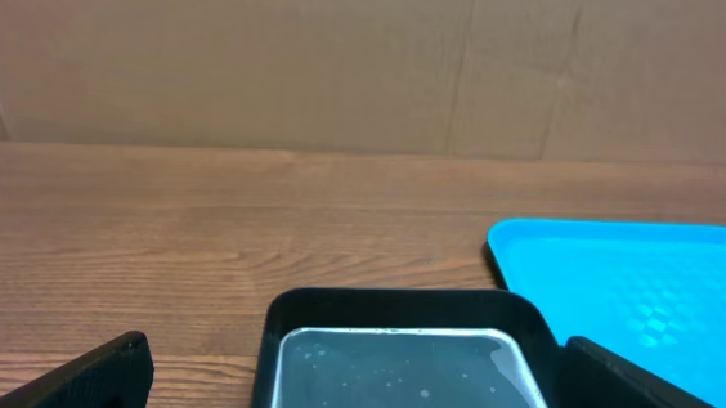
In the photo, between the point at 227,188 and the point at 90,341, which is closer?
the point at 90,341

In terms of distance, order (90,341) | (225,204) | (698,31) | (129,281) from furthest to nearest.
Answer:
(698,31)
(225,204)
(129,281)
(90,341)

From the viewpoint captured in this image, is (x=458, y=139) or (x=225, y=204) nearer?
(x=225, y=204)

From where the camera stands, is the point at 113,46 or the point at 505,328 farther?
the point at 113,46

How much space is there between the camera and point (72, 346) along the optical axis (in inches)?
11.34

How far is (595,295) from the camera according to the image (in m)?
0.37

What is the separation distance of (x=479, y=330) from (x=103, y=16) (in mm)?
581

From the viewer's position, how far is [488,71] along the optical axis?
1.897 ft

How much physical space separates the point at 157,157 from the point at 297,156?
0.19 meters

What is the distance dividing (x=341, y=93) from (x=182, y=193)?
25.2 centimetres

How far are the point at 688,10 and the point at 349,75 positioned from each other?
0.45m

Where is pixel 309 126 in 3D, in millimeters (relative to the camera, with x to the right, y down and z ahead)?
(-78, -113, 610)

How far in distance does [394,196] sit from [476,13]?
26.2 cm

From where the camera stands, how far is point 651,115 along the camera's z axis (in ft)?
2.02

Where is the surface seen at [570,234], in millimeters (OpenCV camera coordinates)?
(219, 33, 444)

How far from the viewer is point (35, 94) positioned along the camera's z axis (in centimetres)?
57.5

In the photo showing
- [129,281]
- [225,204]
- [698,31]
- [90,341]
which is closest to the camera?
[90,341]

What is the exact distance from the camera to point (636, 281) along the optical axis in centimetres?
38.5

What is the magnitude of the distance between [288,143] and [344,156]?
0.09 meters

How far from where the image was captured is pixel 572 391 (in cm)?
9.0

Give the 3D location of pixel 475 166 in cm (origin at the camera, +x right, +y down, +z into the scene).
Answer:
(16.1, -5.3, 60.1)

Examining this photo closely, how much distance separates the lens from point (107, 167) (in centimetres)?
53.5

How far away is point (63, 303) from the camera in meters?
0.32
